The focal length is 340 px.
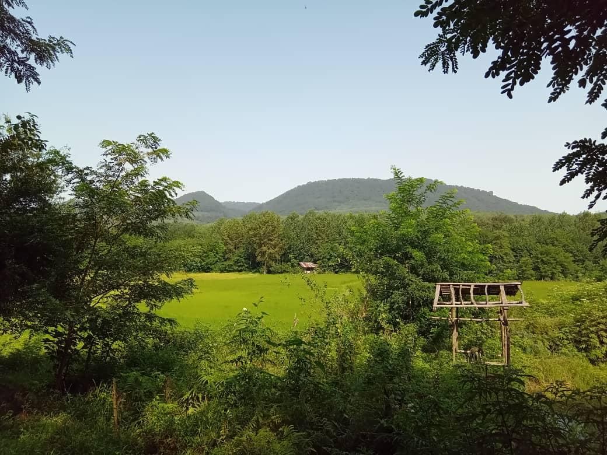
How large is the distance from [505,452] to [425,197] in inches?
510

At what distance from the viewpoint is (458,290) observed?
11.8 m

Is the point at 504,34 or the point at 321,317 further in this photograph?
the point at 321,317

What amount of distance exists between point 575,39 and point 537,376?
10.1 m

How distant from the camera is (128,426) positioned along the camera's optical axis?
5.48 meters

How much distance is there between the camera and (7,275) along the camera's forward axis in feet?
19.0

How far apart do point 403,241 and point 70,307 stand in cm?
1074

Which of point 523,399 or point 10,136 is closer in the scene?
point 523,399

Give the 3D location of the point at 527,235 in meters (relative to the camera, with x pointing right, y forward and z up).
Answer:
(36.61, 55.59, -1.38)

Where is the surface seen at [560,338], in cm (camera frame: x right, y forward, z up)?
(876, 1162, -379)

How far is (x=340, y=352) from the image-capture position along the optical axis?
7512mm

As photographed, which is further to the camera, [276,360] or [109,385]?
[276,360]

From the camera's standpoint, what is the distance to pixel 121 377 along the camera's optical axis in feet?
23.2

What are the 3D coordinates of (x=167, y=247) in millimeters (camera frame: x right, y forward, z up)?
(-3090, 7727, -443)

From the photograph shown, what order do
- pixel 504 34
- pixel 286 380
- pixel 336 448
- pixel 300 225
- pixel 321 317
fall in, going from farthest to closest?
pixel 300 225 → pixel 321 317 → pixel 286 380 → pixel 336 448 → pixel 504 34

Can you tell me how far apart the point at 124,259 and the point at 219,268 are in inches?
2278

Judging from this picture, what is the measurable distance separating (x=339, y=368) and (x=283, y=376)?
5.81 ft

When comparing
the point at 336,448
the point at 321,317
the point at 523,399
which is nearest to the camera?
the point at 523,399

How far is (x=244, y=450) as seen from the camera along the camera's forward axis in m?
4.43

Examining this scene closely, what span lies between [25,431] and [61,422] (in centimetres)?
45

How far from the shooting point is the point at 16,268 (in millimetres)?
5965

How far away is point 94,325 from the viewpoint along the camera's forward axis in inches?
255

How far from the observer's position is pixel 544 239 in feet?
172
